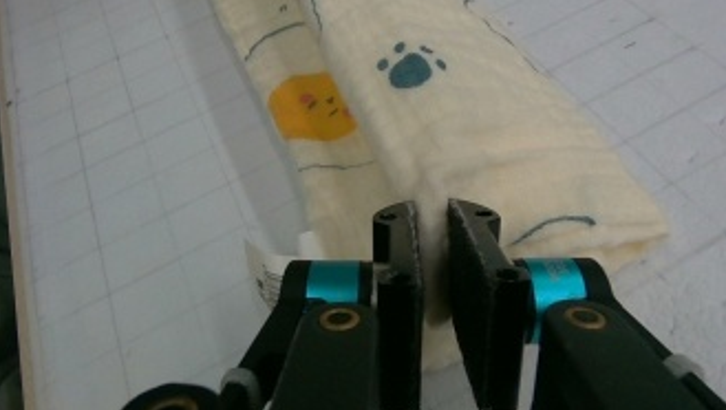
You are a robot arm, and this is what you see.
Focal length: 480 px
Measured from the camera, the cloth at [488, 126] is 0.128 m away.
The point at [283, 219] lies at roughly 0.156 m from the camera.
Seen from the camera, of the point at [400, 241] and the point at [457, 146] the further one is the point at [457, 146].
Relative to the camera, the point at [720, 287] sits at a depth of 0.120 m.
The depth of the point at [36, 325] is 0.151 m.
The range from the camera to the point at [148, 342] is 0.140 m.
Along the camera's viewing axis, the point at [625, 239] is 0.114 m out.
